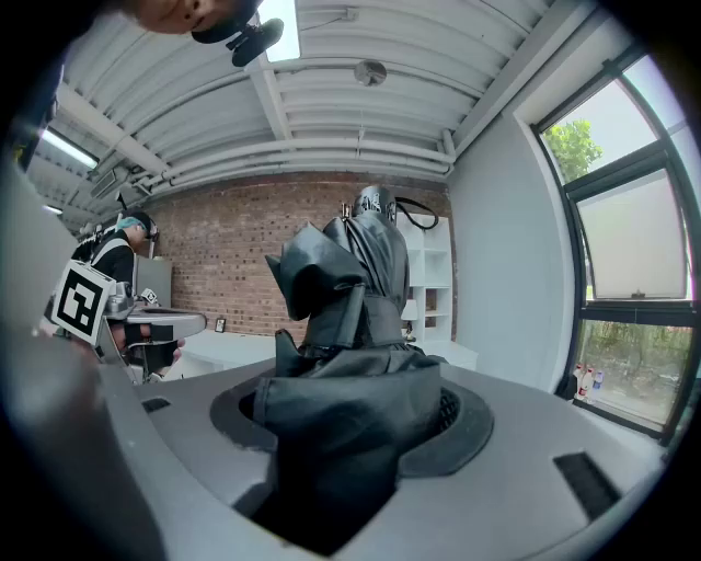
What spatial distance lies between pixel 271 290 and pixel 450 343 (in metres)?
1.769

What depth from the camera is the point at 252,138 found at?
4.542 ft

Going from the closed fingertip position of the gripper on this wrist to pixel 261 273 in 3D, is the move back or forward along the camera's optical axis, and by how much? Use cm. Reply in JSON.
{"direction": "forward", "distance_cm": 147.2}

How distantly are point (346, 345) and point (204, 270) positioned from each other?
221.9 cm

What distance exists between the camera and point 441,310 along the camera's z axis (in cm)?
146.0

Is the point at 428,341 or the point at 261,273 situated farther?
the point at 261,273

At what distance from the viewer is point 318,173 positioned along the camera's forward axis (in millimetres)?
1677

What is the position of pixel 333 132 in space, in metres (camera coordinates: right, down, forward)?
(-0.187, -1.578, 1.474)

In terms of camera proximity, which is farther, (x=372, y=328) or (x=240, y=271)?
(x=240, y=271)

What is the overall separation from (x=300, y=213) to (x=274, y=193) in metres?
0.410

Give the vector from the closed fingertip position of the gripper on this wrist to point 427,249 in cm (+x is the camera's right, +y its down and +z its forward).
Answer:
(69.1, -29.0, 127.7)

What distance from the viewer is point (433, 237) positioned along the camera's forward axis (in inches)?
62.67

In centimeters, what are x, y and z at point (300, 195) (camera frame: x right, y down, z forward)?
(-53.9, -86.9, 164.9)

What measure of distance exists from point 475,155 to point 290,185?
1.980 meters

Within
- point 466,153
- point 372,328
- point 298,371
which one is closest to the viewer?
point 298,371

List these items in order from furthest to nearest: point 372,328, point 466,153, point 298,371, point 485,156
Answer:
point 466,153 → point 485,156 → point 372,328 → point 298,371

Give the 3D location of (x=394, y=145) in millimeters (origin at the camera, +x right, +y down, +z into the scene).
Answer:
(406, -1201, 1263)

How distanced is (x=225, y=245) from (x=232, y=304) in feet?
2.124

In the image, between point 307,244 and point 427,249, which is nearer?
point 307,244

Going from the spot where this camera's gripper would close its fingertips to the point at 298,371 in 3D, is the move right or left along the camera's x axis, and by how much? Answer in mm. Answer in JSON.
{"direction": "left", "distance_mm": 18}

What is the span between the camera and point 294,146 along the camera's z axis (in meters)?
1.259

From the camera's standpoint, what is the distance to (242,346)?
47.18 inches

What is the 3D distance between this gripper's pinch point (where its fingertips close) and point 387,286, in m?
0.056

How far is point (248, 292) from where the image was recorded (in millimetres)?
1559

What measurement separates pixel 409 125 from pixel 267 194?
5.603 ft

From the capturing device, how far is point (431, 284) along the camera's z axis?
136.7 centimetres

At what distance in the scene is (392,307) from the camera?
4.17 inches
